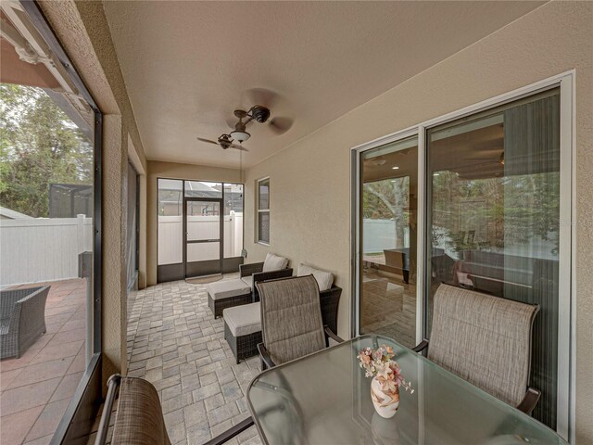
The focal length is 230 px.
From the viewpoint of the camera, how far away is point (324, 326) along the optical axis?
78.5 inches

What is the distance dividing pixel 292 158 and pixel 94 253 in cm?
298

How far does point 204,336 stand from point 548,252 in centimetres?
348

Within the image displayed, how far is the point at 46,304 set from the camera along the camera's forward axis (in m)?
1.21

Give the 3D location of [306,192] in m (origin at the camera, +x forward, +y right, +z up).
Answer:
(3.63, 0.15, 0.47)

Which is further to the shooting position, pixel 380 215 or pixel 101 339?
pixel 380 215

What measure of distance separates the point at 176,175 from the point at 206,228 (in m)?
1.45

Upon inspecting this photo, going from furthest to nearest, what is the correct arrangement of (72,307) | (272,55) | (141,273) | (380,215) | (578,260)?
(141,273)
(380,215)
(272,55)
(72,307)
(578,260)

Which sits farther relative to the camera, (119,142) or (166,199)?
(166,199)

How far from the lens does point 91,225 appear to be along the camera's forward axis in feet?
5.92

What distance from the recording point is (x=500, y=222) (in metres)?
1.62

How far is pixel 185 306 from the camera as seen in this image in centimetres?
405

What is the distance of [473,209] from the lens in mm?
1755

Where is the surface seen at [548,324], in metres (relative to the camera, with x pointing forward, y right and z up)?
(1.42, 1.54, -0.62)

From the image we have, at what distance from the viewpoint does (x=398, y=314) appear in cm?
240

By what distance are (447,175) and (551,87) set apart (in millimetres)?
727

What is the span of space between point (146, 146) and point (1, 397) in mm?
4090

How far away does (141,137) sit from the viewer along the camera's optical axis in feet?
12.0

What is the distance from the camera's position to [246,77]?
207 centimetres

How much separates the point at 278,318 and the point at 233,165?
4705mm

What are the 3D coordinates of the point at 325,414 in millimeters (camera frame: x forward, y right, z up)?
(1133, 143, -939)

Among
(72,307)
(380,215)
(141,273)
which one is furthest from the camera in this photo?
(141,273)

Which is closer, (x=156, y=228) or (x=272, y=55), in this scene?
(x=272, y=55)
